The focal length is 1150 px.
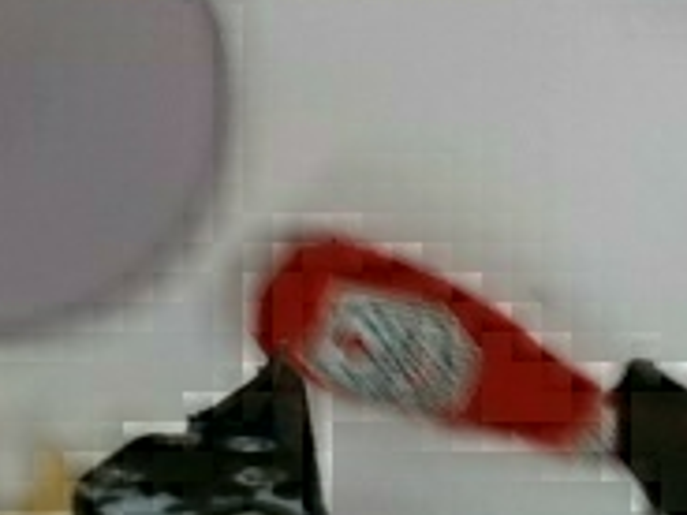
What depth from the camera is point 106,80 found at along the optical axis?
1.820ft

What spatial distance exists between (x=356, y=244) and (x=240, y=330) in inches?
2.86

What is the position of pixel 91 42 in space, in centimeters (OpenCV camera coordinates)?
(-12.3, -10.5, 55.1)

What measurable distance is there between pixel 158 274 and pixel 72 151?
0.074 metres

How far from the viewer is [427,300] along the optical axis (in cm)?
56.5

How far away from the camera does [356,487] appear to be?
23.20 inches

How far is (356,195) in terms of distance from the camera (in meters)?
0.586

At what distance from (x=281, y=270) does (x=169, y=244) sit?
2.26 inches

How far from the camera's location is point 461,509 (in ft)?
1.958

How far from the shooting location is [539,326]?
0.598 m

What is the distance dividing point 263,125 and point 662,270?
217 mm

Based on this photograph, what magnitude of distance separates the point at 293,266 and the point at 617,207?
17.1 centimetres

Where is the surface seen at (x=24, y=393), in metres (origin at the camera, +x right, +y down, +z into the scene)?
(-0.158, 0.068, 0.563)

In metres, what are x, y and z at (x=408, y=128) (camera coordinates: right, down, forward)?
(0.033, -0.066, 0.588)

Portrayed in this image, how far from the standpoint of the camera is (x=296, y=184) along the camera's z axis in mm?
582

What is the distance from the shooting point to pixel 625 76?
603 millimetres

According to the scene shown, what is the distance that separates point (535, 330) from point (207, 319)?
6.56 inches

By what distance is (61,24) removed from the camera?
0.546 metres
